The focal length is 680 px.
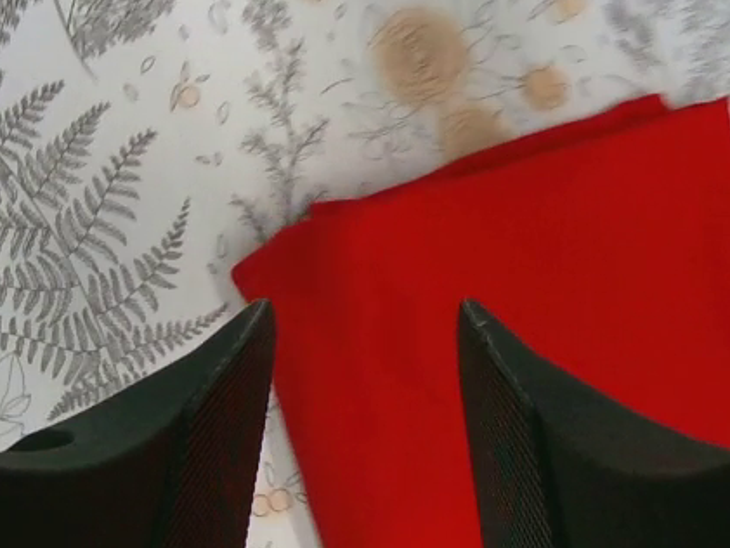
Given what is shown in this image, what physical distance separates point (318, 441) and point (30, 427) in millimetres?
108

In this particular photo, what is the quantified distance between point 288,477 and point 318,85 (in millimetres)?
157

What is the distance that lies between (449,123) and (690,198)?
109 millimetres

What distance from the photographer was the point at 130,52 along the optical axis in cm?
25.2

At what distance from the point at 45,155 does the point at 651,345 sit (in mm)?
255

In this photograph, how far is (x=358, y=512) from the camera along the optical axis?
0.265 meters

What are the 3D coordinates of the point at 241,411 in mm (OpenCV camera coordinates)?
(-20, 22, 112)

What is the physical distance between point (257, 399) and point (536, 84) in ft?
0.684

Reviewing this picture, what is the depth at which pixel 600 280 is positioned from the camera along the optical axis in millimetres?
283

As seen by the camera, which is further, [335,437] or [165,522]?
[335,437]

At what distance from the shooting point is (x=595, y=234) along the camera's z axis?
0.280 m

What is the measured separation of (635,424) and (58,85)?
238 mm

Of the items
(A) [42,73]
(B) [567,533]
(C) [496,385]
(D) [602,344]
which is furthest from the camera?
(D) [602,344]

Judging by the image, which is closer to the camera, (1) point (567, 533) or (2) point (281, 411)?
(1) point (567, 533)

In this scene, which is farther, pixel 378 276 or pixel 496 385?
pixel 378 276

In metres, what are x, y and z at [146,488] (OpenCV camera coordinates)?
(-0.021, 0.020, 0.067)

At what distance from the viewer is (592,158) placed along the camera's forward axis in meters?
0.271

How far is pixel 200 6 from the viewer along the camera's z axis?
25.4 centimetres

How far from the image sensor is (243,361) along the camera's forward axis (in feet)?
0.371

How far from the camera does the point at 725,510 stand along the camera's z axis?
42 millimetres

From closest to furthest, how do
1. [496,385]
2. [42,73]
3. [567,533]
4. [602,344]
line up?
1. [567,533]
2. [496,385]
3. [42,73]
4. [602,344]

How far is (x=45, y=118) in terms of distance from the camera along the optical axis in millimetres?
249

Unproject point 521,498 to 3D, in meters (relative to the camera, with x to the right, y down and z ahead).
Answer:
(0.019, 0.027, 0.085)
